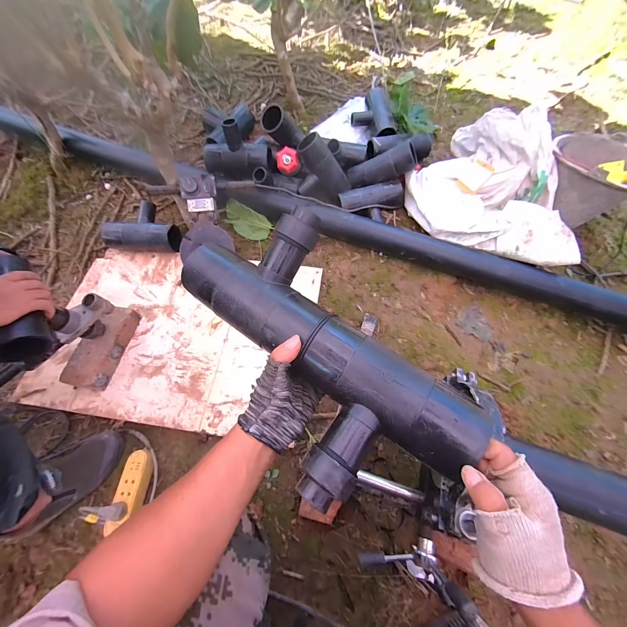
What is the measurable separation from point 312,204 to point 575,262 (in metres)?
0.791

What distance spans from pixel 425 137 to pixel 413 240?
493 millimetres

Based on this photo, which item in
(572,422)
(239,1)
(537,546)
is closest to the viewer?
(537,546)

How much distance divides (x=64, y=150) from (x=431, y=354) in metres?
1.632

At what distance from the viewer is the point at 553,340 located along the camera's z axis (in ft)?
2.906

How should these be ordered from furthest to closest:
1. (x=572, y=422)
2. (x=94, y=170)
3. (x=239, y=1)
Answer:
(x=239, y=1), (x=94, y=170), (x=572, y=422)

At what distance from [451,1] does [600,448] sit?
2.436 m

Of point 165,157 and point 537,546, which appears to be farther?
point 165,157

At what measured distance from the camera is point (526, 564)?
22.6 centimetres

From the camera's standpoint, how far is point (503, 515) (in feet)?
0.760

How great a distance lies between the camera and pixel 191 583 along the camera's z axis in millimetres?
263

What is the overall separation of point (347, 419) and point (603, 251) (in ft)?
4.180

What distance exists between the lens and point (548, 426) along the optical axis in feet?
2.507

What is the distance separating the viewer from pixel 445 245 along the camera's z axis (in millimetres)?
915

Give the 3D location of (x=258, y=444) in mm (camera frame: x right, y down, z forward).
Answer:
(-62, 149, 322)

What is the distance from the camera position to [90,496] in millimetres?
690

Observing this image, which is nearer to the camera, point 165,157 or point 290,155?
point 165,157

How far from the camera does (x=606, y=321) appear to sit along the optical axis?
2.988ft

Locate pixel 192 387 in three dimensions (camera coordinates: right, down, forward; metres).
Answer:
(-0.332, 0.204, 0.778)

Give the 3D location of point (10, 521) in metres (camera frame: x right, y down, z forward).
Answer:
(-0.601, 0.411, 0.561)

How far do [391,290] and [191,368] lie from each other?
0.648m

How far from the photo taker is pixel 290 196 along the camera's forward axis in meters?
0.987
